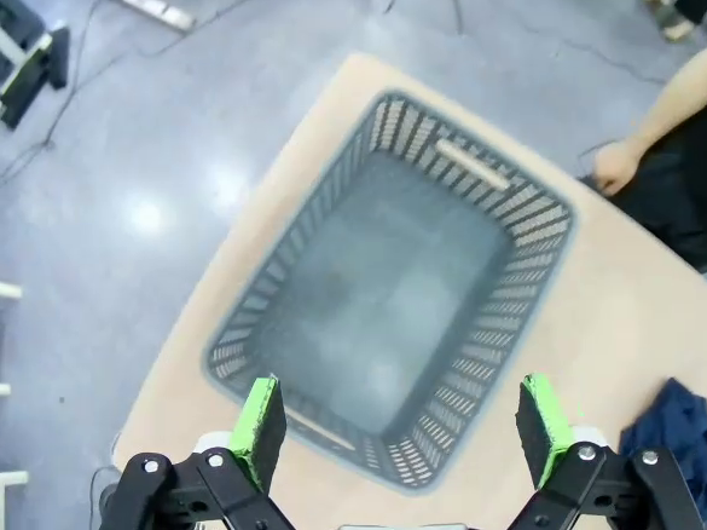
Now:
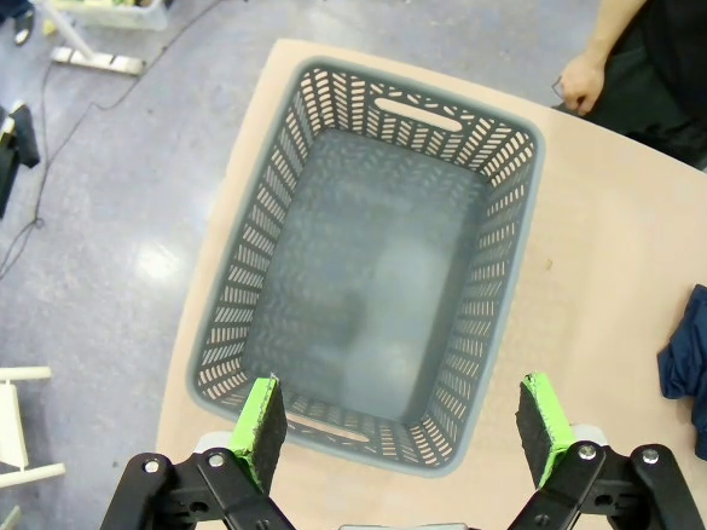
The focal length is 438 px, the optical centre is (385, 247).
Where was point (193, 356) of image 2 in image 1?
[215, 334]
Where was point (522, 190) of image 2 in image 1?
[550, 258]
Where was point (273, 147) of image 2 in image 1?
[339, 159]
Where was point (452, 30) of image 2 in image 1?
[497, 76]
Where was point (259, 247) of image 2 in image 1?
[295, 246]
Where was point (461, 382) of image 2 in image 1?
[450, 416]
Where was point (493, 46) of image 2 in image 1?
[532, 101]
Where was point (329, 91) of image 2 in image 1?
[398, 117]
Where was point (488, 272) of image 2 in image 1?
[498, 323]
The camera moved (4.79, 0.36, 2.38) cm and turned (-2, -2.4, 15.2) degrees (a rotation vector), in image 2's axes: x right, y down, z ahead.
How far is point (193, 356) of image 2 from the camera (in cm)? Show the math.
Match in image 1: (215, 334)
Lens distortion: too large to triangulate
Estimated depth ~ 31.5 cm
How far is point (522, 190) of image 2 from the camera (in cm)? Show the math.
Match in image 1: (550, 258)
Lens distortion: too large to triangulate
Estimated depth ~ 36.4 cm
